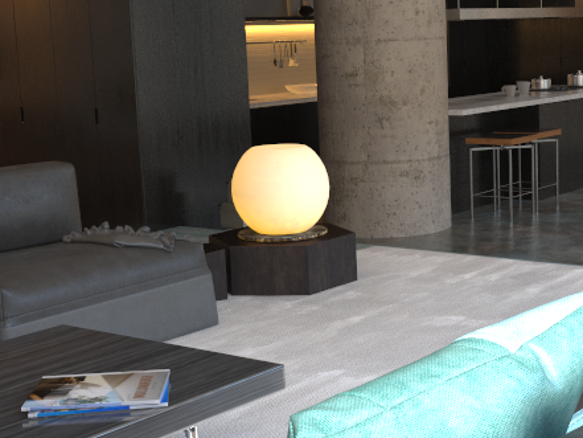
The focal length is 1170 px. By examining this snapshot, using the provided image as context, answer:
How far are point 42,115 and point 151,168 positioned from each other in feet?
3.10

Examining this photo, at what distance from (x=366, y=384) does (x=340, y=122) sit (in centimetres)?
801

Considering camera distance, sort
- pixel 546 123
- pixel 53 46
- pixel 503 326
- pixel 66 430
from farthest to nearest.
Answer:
pixel 546 123, pixel 53 46, pixel 66 430, pixel 503 326

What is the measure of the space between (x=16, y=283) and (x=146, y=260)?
0.58 metres

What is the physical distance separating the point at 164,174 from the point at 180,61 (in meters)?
0.71

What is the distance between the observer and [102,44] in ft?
23.8

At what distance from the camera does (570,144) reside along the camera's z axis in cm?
1124

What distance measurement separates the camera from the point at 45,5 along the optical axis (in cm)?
755

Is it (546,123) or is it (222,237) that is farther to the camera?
(546,123)

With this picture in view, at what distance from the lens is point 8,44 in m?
7.85

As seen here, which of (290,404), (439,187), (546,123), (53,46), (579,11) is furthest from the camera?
(579,11)

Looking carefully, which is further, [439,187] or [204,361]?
[439,187]

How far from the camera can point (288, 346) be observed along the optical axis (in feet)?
14.7

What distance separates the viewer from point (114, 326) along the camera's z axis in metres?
4.43

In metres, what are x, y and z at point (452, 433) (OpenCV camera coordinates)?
(0.18, 0.24, 1.31)

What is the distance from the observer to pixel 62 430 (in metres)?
2.68

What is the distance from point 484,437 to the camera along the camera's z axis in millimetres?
1340

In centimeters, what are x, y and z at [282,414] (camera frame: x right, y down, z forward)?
(-3, 61, 368)

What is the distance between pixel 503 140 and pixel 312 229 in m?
4.49

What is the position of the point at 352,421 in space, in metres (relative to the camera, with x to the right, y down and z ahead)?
(0.07, 0.22, 1.26)

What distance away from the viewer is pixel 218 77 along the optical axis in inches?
302

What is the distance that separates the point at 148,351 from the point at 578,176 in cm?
876

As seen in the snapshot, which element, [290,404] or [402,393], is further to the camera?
[290,404]
